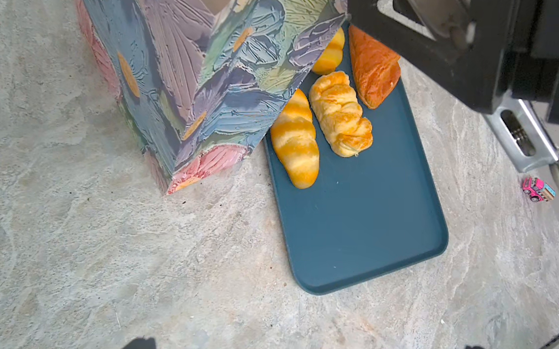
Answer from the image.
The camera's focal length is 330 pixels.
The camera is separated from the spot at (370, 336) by 0.415 m.
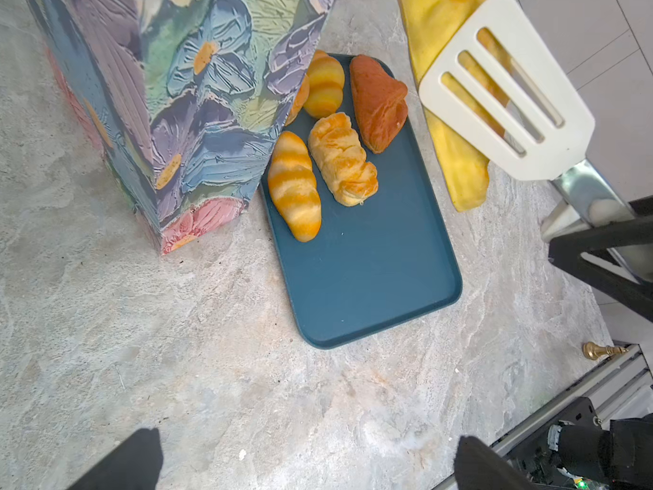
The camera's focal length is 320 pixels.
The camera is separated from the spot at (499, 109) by 0.173 m.
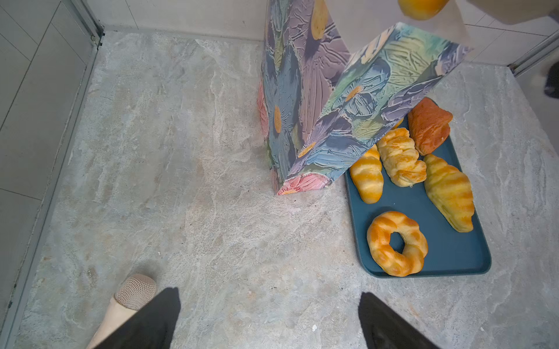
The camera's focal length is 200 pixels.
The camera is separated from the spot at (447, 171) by 0.382 m.
